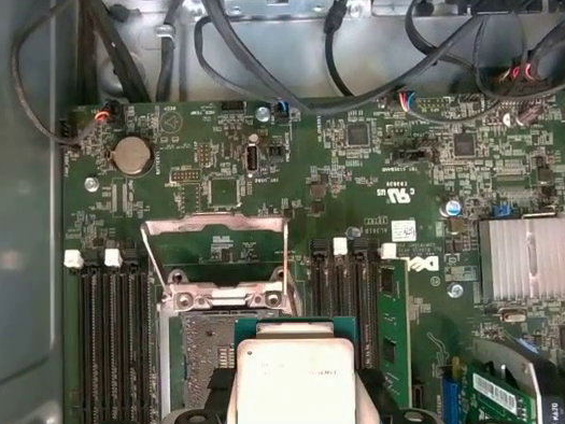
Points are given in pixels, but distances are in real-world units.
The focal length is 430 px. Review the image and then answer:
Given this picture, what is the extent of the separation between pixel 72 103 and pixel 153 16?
71mm

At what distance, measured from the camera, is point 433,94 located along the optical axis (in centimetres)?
24.0

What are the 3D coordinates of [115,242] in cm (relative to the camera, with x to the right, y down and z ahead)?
(-9.0, 1.6, 22.7)

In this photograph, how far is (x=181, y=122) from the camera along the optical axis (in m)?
0.234

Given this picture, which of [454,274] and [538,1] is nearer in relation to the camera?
[538,1]

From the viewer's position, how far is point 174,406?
0.221 m

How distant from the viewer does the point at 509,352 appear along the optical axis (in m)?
0.177

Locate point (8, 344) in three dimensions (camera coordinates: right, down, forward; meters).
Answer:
(-0.120, 0.058, 0.181)

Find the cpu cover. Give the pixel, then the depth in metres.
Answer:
[215, 243], 0.228 metres

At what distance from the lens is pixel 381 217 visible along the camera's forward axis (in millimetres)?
232

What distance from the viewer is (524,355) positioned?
17.0 centimetres

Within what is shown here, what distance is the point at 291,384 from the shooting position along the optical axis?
0.505ft

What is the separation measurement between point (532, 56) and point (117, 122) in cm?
22.4

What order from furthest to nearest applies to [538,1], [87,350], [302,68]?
[302,68]
[87,350]
[538,1]

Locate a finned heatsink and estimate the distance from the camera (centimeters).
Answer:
(527, 257), 22.0 centimeters

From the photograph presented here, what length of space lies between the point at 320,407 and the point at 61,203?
0.172 m

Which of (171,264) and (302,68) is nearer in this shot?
(171,264)

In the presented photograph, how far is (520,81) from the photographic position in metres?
0.233

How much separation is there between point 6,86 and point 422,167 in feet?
0.684
